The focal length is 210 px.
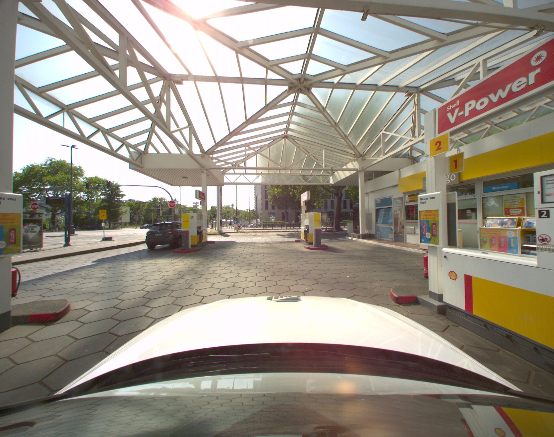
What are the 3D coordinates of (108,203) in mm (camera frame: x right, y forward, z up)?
(-51477, 61721, 4017)

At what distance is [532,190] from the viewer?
2.08 meters

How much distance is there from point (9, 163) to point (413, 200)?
48.4 feet

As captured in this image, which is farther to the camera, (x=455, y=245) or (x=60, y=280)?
(x=60, y=280)

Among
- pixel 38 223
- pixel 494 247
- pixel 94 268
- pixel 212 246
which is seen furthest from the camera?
pixel 38 223

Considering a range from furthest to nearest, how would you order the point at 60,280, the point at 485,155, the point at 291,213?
the point at 291,213 → the point at 485,155 → the point at 60,280

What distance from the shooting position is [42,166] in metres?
53.1

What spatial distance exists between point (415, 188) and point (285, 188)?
56.3ft

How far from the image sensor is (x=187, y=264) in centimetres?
722

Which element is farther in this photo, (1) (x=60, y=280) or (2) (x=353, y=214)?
(2) (x=353, y=214)

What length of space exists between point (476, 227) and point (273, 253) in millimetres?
7266

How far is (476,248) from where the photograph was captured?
2.88 metres

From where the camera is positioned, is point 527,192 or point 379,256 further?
point 379,256

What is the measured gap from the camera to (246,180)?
64.6 feet

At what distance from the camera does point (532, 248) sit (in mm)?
2115

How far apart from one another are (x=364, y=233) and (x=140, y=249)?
1426 centimetres

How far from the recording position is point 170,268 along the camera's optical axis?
6.55 m

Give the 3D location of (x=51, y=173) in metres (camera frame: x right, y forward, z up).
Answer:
(-62.69, 56.66, 11.77)

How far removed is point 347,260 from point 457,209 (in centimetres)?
448

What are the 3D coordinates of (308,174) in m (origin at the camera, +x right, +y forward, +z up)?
(2.68, 20.00, 4.09)

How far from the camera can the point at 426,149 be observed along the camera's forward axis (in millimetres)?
3593

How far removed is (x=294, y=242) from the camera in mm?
14373

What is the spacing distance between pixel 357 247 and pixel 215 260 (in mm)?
7105
